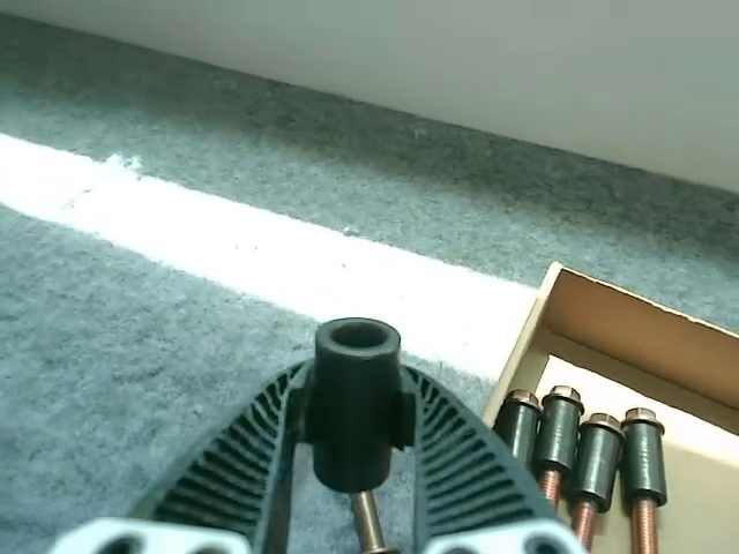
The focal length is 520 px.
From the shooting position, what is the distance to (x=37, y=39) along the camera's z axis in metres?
0.511

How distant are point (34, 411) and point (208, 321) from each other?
0.300 feet

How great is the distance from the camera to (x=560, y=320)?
303 millimetres

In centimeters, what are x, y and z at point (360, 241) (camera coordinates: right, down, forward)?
(-1.5, -2.5, 35.3)

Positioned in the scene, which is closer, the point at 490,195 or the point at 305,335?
the point at 305,335

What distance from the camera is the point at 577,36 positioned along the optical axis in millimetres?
391

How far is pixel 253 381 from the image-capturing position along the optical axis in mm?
272

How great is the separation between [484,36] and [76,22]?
0.412m

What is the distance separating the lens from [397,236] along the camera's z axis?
36.1 cm

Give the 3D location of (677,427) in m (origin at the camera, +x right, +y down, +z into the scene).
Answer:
(0.154, 0.078, 0.274)

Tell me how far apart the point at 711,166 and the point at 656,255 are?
0.119m

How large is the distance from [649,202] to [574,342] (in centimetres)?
17.6

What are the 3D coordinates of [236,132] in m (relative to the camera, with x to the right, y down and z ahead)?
(-0.121, -0.120, 0.430)

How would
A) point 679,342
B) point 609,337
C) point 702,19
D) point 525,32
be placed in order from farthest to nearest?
point 525,32
point 702,19
point 609,337
point 679,342

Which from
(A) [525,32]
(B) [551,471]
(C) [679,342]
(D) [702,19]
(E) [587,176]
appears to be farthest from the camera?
(E) [587,176]

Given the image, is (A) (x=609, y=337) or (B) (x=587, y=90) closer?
(A) (x=609, y=337)

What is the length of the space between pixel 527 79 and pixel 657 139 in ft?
0.383

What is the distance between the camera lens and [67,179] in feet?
1.215

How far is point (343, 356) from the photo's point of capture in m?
0.110

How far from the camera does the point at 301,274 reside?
12.90 inches

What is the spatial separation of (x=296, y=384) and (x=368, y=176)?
0.310 m

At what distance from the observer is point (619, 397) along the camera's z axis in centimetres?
28.4

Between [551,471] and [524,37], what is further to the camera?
[524,37]
